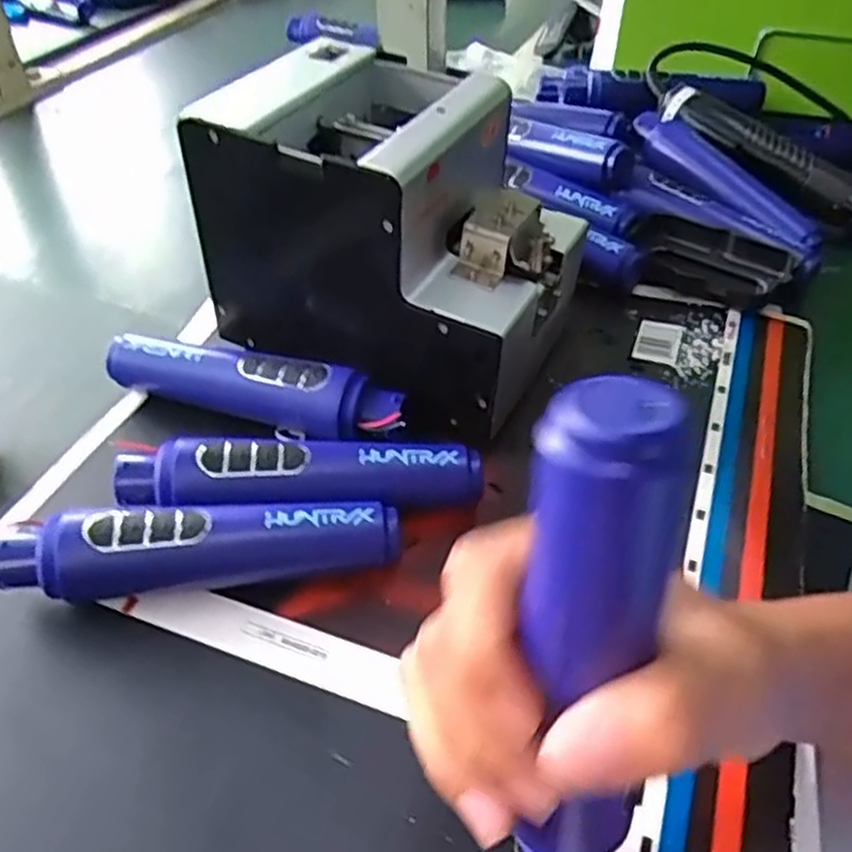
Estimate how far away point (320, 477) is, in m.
0.355
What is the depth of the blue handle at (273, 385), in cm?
42.5
